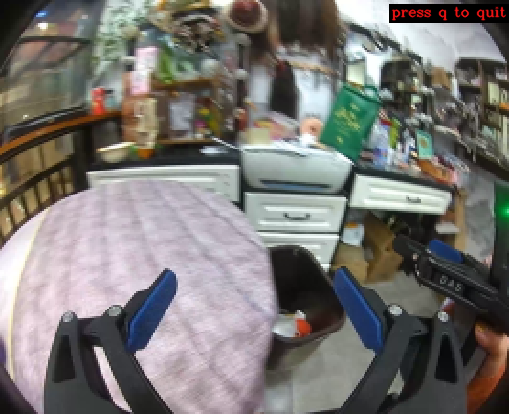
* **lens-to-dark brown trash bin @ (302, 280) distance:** 22.5 inches.
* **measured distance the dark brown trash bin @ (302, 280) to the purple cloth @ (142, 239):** 18.6 inches.
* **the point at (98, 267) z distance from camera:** 9.1 inches.
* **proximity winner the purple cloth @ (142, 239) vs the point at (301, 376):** The purple cloth @ (142, 239).
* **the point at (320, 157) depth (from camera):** 25.8 inches.
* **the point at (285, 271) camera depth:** 23.6 inches.
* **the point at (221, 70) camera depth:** 27.3 inches.
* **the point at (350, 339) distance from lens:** 28.8 inches.
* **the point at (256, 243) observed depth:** 12.6 inches.
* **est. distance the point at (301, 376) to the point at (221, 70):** 53.5 inches.
